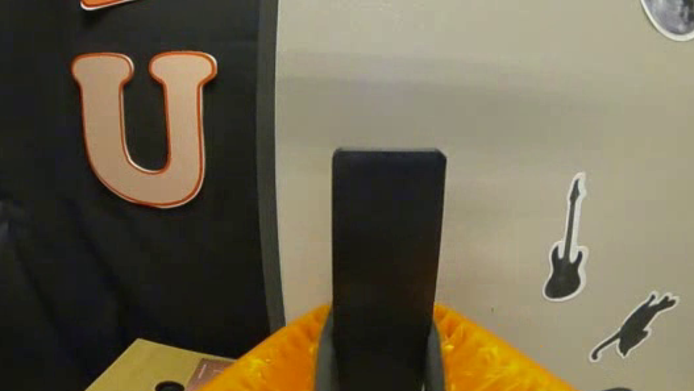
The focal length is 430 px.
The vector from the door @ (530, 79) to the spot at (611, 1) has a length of 2.2 inches.
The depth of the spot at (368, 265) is 5.1 inches.
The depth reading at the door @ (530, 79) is 5.8 inches.
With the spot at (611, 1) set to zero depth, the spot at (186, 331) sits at 28.6 inches.
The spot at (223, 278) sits 30.9 inches from the camera.
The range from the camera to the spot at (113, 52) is 25.7 inches.
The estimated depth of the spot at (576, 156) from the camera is 6.1 inches.
